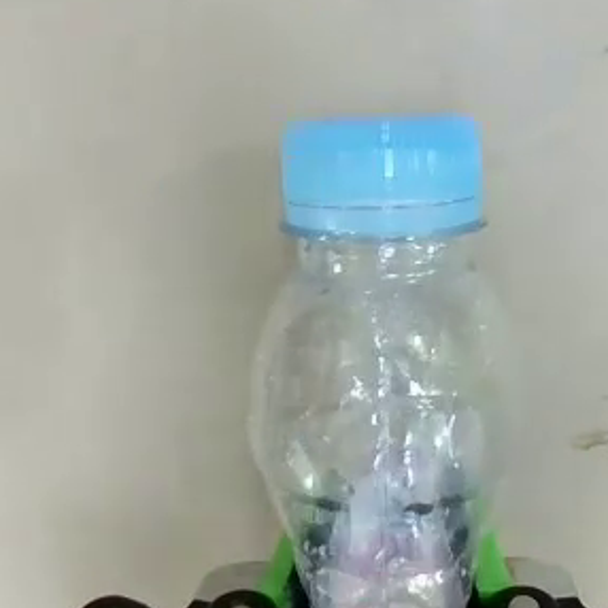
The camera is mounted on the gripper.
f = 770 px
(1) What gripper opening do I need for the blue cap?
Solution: About 1.7 cm.
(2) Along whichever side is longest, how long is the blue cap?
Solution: About 2.9 cm, I think.
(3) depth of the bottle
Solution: Looks like 10.7 cm.
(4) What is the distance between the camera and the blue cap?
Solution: About 10.5 cm.
